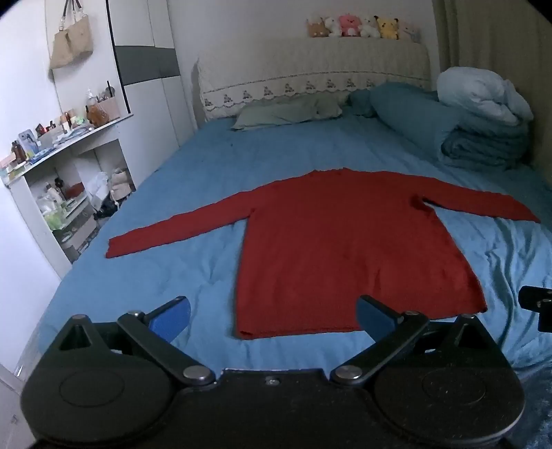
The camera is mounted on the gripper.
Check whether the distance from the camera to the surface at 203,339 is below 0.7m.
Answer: Yep
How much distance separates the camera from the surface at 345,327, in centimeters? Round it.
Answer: 30cm.
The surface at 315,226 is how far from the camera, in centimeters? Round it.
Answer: The depth is 48cm.
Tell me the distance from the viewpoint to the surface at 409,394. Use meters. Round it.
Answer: Approximately 0.05m.
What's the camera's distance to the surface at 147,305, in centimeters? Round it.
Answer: 36cm, roughly.
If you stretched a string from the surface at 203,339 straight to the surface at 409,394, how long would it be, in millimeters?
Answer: My estimate is 311mm.
